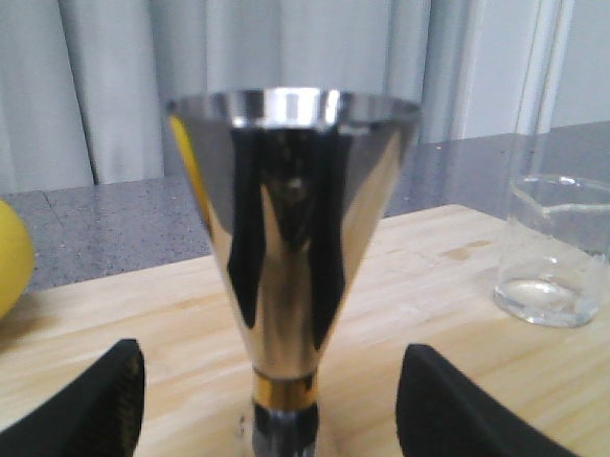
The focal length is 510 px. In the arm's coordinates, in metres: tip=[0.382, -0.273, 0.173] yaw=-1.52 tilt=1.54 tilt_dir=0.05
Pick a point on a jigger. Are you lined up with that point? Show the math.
Jigger: at (292, 167)
Where the gripper would land if it went straight down: (270, 430)
Error right in the picture ≈ 0.000 m
Error up in the picture ≈ -0.023 m, after correcting for the viewing angle (in raw pixels, the point is above the landing spot)
Picture right, in the arm's axes = (cos(yaw), sin(yaw)) = (cos(-1.52), sin(-1.52)) = (0.051, -0.999)
Picture up, in the arm's axes = (-sin(yaw), cos(yaw)) = (0.999, 0.051)
Move = error right · picture right + error up · picture up = 0.000 · (0.051, -0.999) + (-0.023) · (0.999, 0.051) = (-0.023, -0.001) m
Goal = tip + move = (0.382, -0.273) + (-0.023, -0.001) = (0.359, -0.274) m
Length of the move = √((-0.023)² + (-0.001)²) = 0.023 m
Lined up (within 0.02 m)? 0.023 ≥ 0.02, so no
